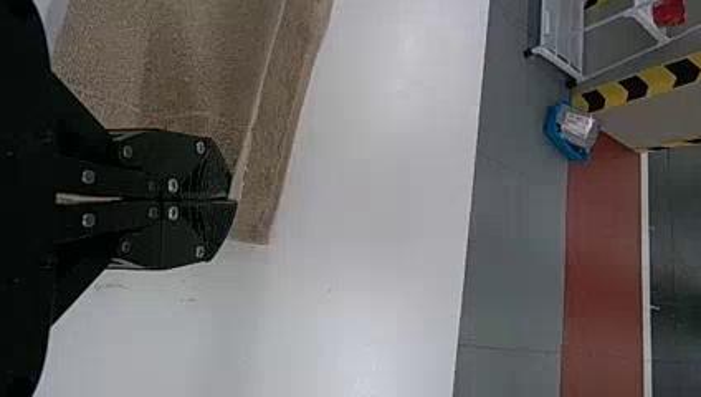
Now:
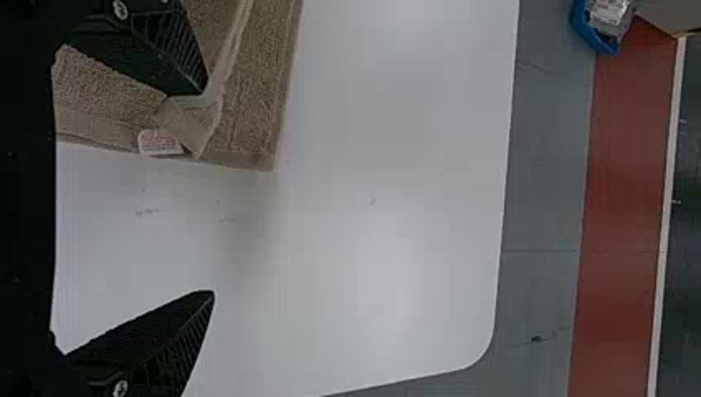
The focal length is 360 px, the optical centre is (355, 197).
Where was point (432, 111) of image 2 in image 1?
[395, 210]
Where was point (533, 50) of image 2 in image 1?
[511, 152]
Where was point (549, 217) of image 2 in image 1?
[529, 313]
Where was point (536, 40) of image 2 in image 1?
[514, 144]
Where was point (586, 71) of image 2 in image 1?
[560, 175]
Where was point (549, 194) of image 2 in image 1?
[529, 289]
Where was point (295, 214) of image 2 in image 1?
[256, 297]
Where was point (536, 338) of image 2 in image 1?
out of view
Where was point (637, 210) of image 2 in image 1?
[617, 313]
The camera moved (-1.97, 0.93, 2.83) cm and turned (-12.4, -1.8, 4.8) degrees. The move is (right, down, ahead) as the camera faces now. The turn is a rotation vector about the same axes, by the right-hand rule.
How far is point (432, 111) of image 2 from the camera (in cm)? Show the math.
In image 1: (395, 210)
Lens distortion: small
Corrected for the turn = (395, 210) rotated by (12.4, 1.8, -4.8) degrees = (405, 127)
Disparity in x = 405 − 432 = -27 px
Pixels from centre = 405 − 355 = 50 px
Depth = (focal length × move right − pixels from centre × move ahead) / disparity = (360 × (-1.97) − 50 × 2.83) / (-27) = (-709.2 − 141.5) / (-27) = -850.7 / (-27) = 31.5 cm
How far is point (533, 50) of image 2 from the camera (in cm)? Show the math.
In image 1: (511, 152)
Lens distortion: small
Corrected for the turn = (511, 152) rotated by (12.4, 1.8, -4.8) degrees = (526, 53)
Disparity in x = 526 − 533 = -7 px, too small to triangulate
Depth by eye ≈ 159.6 cm
